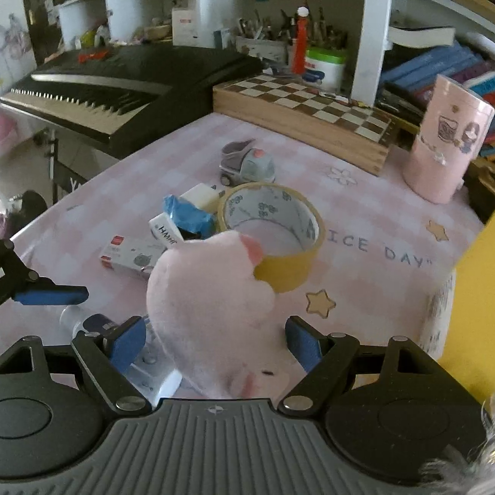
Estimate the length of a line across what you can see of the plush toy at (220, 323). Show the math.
Actual span ≈ 4.9 cm
Endpoints: (159, 339), (271, 310)
Span in the image = √((271 - 159)² + (339 - 310)²) = 116 px
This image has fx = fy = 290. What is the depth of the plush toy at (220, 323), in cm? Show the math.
Depth = focal length × actual span / span in the image = 290 × 4.9 / 116 = 12.2 cm
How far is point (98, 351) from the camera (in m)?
0.08
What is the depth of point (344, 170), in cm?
33.1
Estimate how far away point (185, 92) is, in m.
0.42
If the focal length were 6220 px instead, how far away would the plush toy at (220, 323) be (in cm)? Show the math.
Depth = focal length × actual span / span in the image = 6220 × 4.9 / 116 = 262.7 cm
